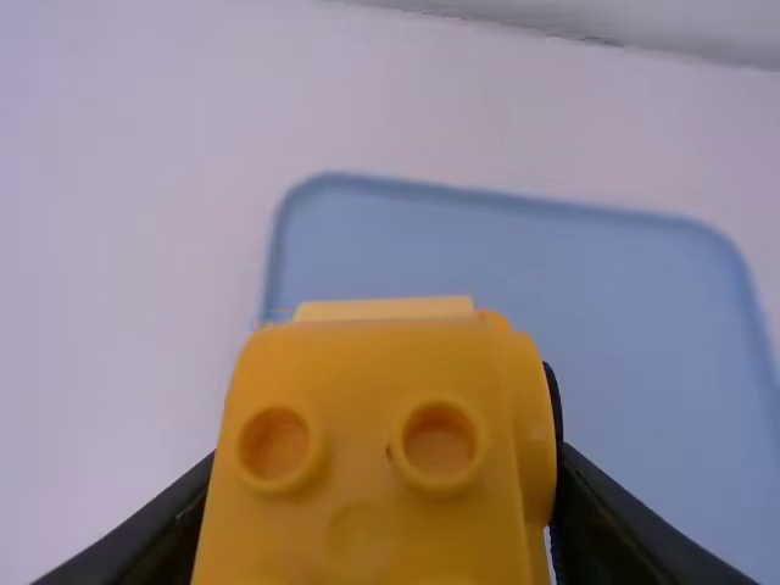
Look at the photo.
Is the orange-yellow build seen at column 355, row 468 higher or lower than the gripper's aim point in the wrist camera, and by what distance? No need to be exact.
Up by 2 centimetres
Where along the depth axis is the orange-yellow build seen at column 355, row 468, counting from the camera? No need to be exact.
7 centimetres
